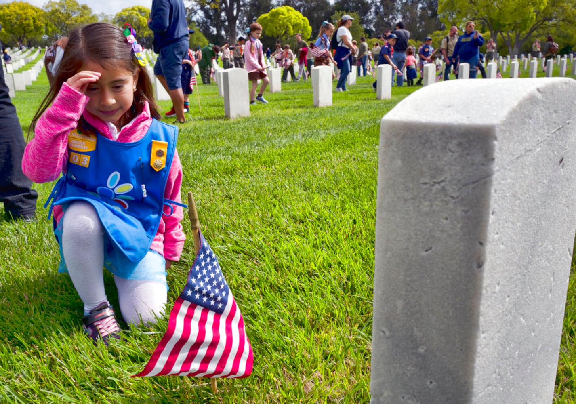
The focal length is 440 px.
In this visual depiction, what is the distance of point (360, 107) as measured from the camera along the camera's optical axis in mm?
8305

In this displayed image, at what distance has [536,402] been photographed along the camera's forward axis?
1.18m

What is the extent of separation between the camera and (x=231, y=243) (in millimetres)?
2498

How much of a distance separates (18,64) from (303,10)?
38204 millimetres

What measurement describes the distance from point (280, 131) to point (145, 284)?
164 inches

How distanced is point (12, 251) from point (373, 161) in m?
2.86

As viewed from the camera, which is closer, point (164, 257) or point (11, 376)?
point (11, 376)

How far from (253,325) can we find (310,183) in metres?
1.82

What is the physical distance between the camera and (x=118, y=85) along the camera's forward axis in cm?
188

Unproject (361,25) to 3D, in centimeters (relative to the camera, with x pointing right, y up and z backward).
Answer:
(1002, 2397, -5984)

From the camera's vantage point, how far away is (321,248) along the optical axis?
240cm

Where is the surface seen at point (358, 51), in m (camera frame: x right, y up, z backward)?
(3.44, 7.32, -21.36)

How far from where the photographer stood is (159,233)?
2145 mm

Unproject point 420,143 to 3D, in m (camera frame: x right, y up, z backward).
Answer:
(0.24, 0.10, -0.79)

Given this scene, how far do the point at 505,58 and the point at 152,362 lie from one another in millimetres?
45878

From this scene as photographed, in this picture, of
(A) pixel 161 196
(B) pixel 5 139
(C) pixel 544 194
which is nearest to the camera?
(C) pixel 544 194

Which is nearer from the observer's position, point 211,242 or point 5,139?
point 211,242

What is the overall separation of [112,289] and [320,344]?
3.70 feet

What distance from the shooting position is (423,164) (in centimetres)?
80

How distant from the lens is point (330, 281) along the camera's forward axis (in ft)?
6.75

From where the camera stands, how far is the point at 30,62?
42.8m

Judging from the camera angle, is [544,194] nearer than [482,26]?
Yes

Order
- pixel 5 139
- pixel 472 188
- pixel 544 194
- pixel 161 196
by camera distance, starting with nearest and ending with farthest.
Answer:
pixel 472 188 < pixel 544 194 < pixel 161 196 < pixel 5 139
